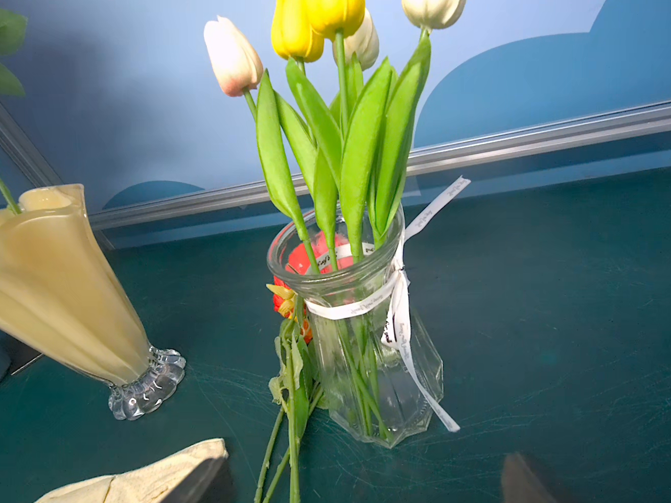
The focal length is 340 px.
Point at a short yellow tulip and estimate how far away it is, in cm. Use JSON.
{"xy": [340, 18], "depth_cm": 19.5}
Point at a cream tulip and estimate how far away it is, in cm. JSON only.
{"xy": [238, 69], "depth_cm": 24.2}
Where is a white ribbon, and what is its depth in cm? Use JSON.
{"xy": [395, 290], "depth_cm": 24.3}
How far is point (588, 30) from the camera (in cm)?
43.8
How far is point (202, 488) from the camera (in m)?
0.086
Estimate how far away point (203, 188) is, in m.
0.691
